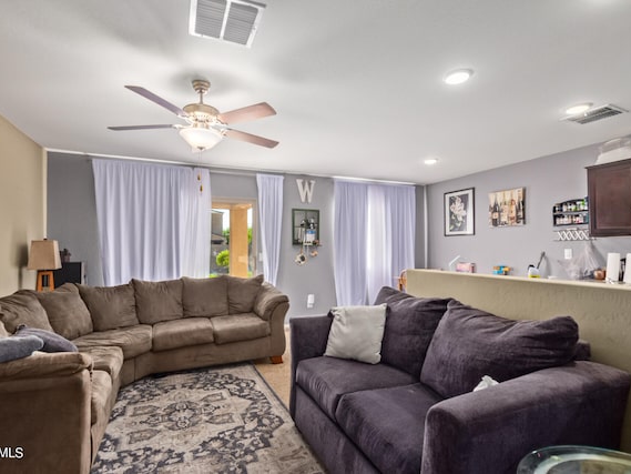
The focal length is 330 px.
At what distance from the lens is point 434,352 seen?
6.20 ft

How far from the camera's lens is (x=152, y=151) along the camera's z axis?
393 centimetres

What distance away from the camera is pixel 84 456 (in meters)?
1.59

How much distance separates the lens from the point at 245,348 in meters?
3.51

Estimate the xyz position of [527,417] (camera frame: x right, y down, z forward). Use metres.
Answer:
(0.77, 0.66, 1.22)

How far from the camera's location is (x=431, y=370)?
185 centimetres

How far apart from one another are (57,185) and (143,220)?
3.54 ft

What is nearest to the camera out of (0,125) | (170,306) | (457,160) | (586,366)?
(586,366)

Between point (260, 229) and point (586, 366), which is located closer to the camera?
point (586, 366)

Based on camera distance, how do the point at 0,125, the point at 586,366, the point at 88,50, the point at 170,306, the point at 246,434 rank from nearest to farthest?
the point at 586,366 < the point at 88,50 < the point at 246,434 < the point at 0,125 < the point at 170,306

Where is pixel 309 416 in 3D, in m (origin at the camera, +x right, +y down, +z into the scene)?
(-0.04, 1.11, 2.01)

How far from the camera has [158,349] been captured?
310cm

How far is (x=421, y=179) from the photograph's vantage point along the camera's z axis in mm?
5762

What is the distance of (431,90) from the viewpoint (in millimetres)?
2436

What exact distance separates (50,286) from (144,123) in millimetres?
2007

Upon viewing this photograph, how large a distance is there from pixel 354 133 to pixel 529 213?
2.83m

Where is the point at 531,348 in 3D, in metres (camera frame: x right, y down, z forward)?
(0.98, 0.50, 1.52)

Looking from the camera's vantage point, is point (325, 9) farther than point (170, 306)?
No

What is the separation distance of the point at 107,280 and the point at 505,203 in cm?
553

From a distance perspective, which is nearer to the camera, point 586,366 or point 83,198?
point 586,366

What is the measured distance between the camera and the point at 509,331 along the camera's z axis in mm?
1629

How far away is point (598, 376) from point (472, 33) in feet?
5.76

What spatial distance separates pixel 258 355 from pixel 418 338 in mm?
2070
